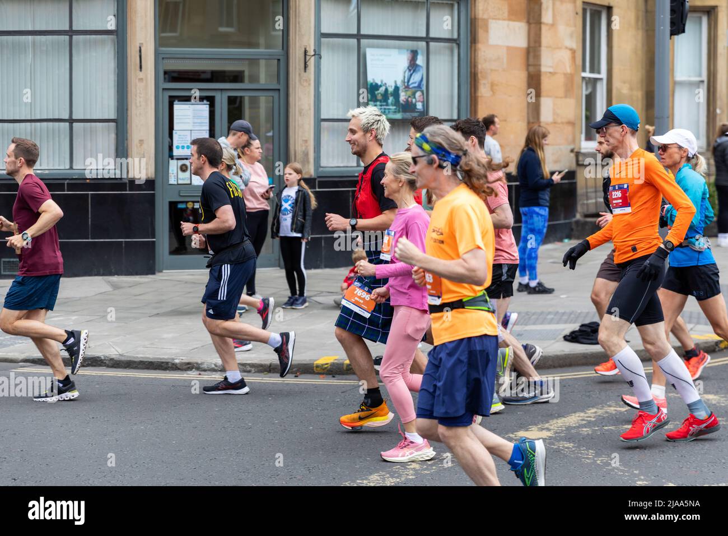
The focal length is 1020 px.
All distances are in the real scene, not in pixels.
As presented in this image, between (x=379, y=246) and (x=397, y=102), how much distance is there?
8.64 metres

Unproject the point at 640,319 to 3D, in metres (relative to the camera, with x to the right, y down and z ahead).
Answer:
(1.72, 0.32, 6.31)

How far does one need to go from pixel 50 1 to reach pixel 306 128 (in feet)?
12.5

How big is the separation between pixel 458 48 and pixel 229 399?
929cm

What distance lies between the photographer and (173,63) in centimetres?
1396

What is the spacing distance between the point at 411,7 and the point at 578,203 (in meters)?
5.15

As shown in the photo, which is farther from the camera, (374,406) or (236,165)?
(236,165)

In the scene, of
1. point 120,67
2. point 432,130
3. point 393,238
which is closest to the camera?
point 432,130

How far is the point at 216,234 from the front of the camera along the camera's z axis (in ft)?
24.7

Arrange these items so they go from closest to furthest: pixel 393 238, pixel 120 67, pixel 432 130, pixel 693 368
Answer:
pixel 432 130 → pixel 393 238 → pixel 693 368 → pixel 120 67

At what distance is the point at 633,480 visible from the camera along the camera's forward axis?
18.0ft

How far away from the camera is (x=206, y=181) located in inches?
298

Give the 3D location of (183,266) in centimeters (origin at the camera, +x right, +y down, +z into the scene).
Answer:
(-252, -2, 1422)

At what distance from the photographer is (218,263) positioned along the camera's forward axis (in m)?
7.61

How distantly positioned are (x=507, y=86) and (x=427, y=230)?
414 inches

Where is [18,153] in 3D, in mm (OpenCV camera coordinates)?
(-2542, -839, 7477)

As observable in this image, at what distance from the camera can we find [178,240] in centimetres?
1420

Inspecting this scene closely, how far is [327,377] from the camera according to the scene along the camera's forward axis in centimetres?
838

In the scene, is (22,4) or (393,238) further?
(22,4)

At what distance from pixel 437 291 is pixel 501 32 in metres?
11.8

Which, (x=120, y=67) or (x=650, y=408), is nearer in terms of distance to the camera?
(x=650, y=408)

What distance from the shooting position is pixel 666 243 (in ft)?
20.0

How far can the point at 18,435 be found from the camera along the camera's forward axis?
254 inches
